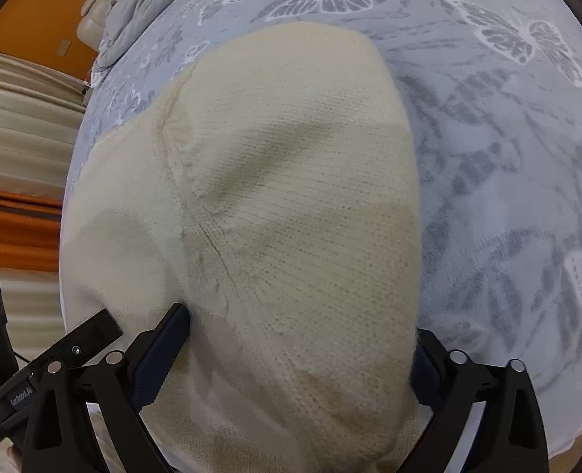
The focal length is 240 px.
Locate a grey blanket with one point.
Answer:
(140, 8)

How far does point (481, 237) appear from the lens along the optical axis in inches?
3.29

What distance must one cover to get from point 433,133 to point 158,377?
0.162m

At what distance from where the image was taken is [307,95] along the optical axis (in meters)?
0.078

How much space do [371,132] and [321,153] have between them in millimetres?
18

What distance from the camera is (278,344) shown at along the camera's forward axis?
0.077 m

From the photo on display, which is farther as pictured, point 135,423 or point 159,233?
point 159,233

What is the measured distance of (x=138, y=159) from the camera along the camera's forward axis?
0.362 feet

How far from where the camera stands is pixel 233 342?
0.087m

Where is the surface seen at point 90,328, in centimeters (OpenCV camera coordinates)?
(-11.3, 5.2, 9.7)

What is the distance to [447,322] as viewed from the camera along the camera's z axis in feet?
0.283

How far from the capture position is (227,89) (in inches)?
3.74

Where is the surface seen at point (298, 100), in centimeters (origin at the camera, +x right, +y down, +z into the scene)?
(0.3, -4.9, 7.9)

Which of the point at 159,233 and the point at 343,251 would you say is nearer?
the point at 343,251

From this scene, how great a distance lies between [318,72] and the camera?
79 mm

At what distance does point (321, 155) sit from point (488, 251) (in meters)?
0.083

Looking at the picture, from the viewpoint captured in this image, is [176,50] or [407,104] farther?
[176,50]

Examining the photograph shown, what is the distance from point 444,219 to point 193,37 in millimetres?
388
